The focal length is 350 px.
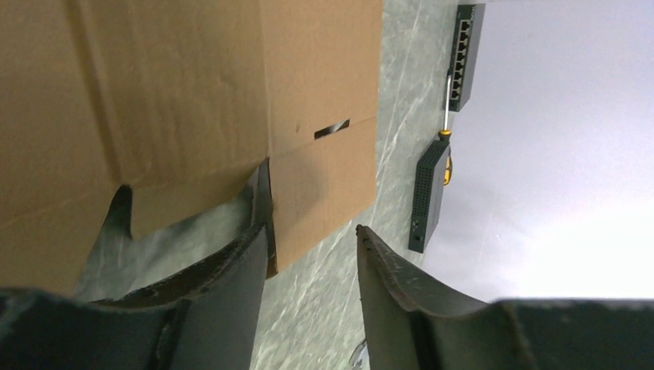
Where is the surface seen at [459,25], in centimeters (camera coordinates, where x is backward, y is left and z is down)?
(-52.1, -19.9, -24.0)

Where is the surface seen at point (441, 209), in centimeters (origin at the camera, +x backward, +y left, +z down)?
(-78.8, -26.1, 5.7)

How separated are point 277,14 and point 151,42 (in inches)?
1.77

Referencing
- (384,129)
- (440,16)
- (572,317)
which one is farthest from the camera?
(440,16)

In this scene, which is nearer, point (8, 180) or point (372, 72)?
point (8, 180)

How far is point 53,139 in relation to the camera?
8.0cm

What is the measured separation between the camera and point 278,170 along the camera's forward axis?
0.137 meters

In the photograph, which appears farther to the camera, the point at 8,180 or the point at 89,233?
the point at 89,233

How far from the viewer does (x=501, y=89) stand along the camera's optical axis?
702mm

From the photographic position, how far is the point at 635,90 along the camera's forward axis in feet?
1.995

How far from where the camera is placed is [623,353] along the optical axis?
0.100ft

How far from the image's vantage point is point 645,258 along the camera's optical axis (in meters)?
0.631

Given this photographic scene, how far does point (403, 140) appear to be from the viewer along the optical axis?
0.411m

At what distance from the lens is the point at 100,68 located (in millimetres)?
85

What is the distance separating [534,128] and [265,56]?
2.347 feet

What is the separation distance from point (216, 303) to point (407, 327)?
4.5cm

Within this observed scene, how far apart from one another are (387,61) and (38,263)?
0.292m

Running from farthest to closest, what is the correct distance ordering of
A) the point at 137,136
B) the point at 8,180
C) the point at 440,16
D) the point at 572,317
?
1. the point at 440,16
2. the point at 137,136
3. the point at 8,180
4. the point at 572,317

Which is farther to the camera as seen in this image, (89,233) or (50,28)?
(89,233)

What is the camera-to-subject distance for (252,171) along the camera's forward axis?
0.430 ft

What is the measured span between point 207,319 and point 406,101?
1.173 feet

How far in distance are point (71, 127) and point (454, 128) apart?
2.483 ft

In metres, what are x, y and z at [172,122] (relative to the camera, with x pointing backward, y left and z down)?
(-0.102, 0.045, -0.018)
